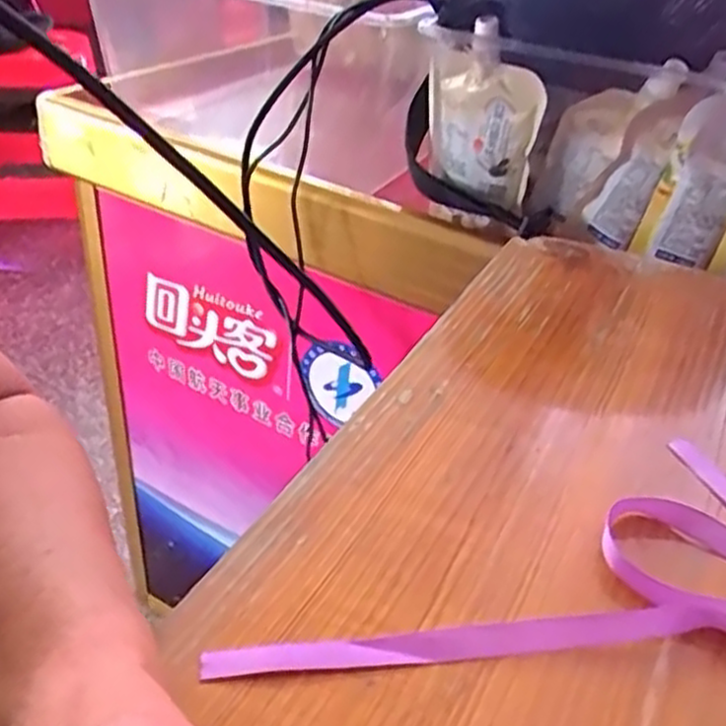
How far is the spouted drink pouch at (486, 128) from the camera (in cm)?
53.1
